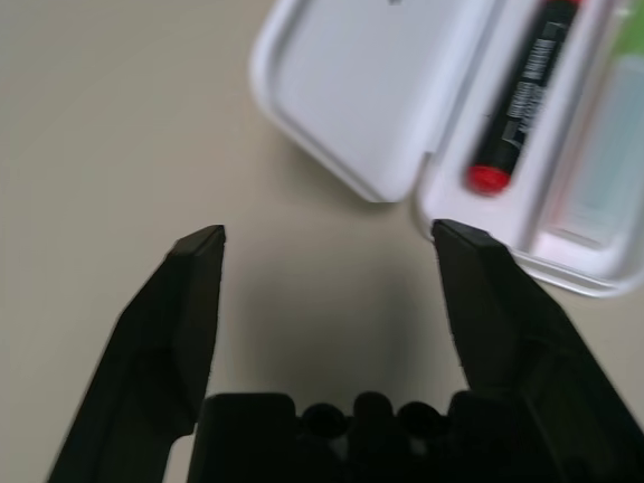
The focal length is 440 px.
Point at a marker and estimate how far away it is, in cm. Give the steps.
Position in the image: (515, 113)
Endpoints: (515, 64), (549, 79)
Size in pixels = √((549 - 515)² + (79 - 64)²) = 37 px
True size ≈ 1.5 cm
Depth = focal length × true size / size in pixels = 440 × 1.5 / 37 = 17.8 cm
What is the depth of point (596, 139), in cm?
17.6
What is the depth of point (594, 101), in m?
0.181
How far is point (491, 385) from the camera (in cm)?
8.6
